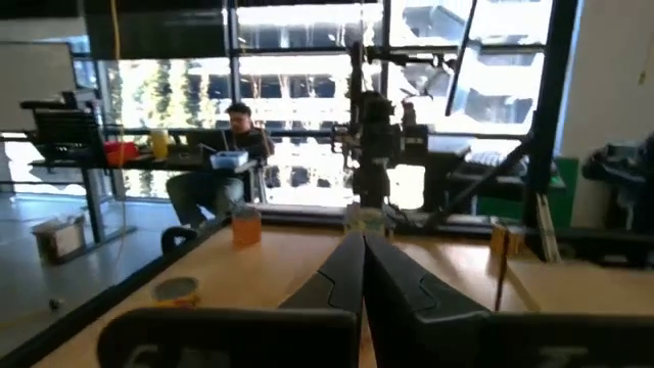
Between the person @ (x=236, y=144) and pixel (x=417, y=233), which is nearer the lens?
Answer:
pixel (x=417, y=233)
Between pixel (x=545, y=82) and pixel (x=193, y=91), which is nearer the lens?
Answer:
pixel (x=545, y=82)
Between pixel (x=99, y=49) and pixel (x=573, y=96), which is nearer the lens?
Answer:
pixel (x=573, y=96)
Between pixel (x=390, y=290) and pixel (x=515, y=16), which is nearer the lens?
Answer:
pixel (x=390, y=290)
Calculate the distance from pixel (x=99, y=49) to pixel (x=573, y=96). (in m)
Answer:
3.72 m
